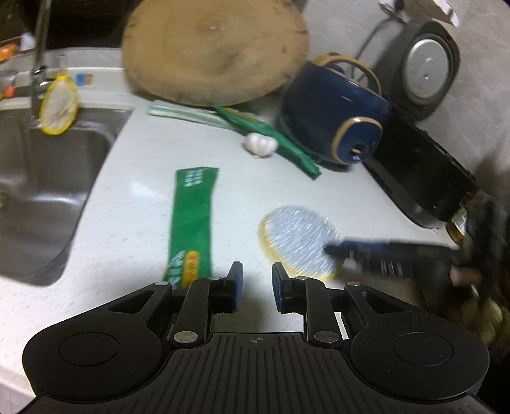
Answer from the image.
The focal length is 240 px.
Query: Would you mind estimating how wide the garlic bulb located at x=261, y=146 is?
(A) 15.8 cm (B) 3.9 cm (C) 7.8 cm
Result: (B) 3.9 cm
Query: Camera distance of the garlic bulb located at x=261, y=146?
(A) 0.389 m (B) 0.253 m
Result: (A) 0.389 m
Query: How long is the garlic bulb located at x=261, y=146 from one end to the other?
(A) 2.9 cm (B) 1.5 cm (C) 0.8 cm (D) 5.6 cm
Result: (D) 5.6 cm
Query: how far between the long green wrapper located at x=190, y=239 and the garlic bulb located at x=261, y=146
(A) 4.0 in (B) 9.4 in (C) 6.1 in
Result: (B) 9.4 in
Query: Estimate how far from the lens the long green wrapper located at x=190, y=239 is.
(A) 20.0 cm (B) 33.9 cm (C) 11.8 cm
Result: (A) 20.0 cm
